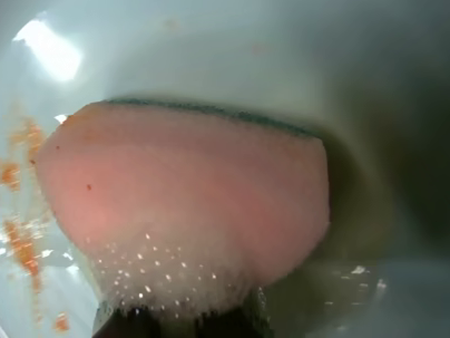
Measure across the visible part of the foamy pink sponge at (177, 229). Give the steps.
True size ≈ 4.2 cm
Edge pixels: (167, 311), (192, 111)
Size in the image = √((192 - 167)² + (311 - 111)²) = 202 px
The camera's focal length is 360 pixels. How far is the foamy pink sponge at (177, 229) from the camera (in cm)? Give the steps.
Depth = focal length × true size / size in the image = 360 × 4.2 / 202 = 7.5 cm
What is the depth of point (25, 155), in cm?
9.8
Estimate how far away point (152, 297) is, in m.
0.07
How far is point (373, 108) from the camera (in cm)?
9.0
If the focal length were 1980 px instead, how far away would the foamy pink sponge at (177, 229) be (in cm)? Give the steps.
Depth = focal length × true size / size in the image = 1980 × 4.2 / 202 = 41.2 cm
